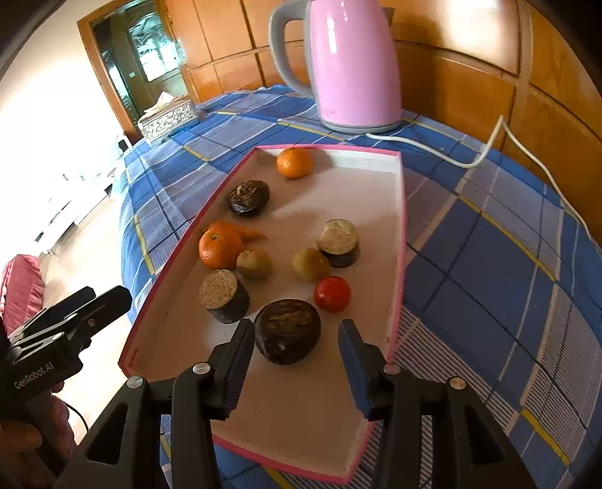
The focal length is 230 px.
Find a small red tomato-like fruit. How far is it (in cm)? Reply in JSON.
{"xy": [331, 292], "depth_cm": 14.7}
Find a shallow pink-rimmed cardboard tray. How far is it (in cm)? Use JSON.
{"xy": [295, 420], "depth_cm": 12.4}
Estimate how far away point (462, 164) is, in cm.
23.2
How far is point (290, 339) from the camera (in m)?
0.131
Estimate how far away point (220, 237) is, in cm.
17.7
